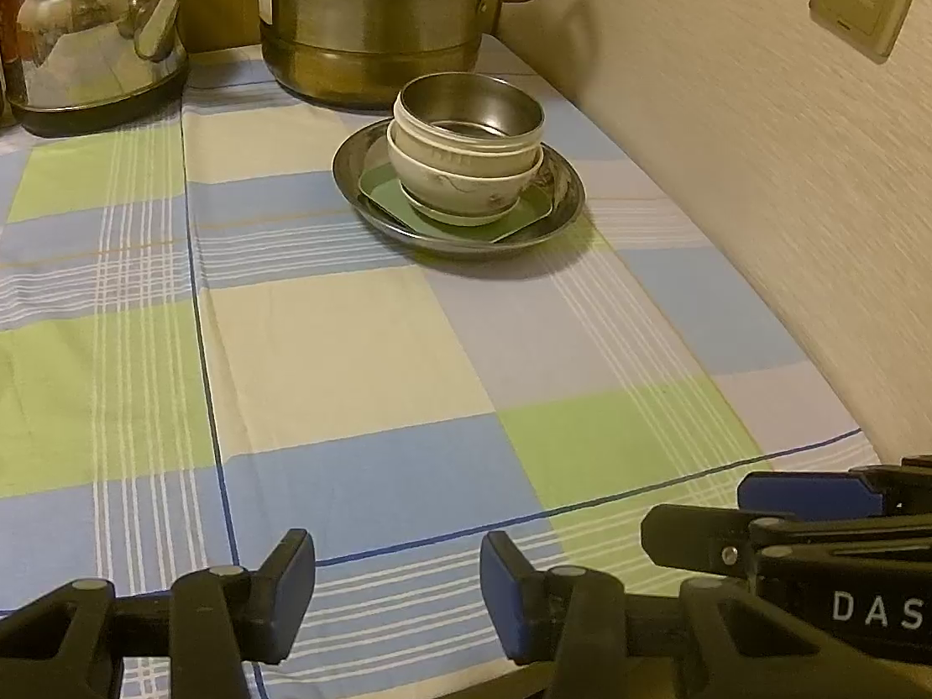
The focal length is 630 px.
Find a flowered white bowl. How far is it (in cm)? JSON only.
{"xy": [458, 183], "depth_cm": 44.1}
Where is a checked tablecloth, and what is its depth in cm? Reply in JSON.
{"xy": [332, 364], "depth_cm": 40.6}
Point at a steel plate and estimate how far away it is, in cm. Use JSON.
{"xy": [556, 222], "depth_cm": 48.2}
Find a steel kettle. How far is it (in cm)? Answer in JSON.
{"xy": [96, 49], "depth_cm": 52.6}
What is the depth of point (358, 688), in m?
0.280
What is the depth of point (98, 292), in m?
0.432
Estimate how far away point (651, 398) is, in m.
0.409
